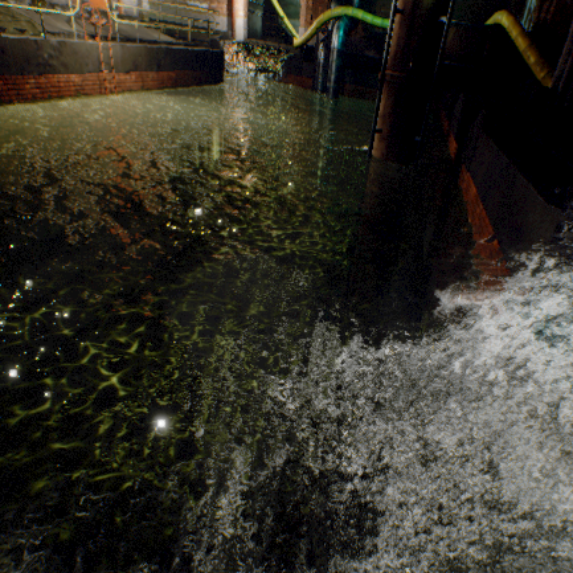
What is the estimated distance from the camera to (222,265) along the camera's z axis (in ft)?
45.7

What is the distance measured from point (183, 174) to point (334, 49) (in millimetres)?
8991

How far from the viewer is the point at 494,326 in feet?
12.5

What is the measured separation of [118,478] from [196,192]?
13.1 metres

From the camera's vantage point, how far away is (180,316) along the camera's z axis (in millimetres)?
10824

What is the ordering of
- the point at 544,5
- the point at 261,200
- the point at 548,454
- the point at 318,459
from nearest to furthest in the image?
the point at 548,454
the point at 318,459
the point at 544,5
the point at 261,200

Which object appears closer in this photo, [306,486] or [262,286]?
[306,486]

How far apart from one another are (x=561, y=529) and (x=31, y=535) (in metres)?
6.58

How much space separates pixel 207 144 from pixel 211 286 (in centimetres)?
960

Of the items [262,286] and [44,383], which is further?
[262,286]

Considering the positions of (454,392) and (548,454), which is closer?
(548,454)

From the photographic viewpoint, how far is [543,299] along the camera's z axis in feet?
8.91

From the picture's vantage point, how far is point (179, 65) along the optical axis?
16.7 metres

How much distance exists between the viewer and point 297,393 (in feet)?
27.6

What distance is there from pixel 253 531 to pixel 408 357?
4.68 metres

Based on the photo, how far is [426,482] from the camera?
5.35 m

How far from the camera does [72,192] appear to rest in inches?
497

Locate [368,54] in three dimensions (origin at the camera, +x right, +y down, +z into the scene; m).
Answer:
(4.68, -12.56, 24.50)

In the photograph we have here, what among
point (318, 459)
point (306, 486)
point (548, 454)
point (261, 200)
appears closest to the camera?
point (548, 454)

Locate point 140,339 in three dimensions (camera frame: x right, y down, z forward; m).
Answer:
(-3.26, 1.28, 10.11)

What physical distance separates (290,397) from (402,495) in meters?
3.26

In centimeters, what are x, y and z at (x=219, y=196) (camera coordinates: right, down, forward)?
(-266, -359, 1861)

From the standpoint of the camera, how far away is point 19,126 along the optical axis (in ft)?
35.4
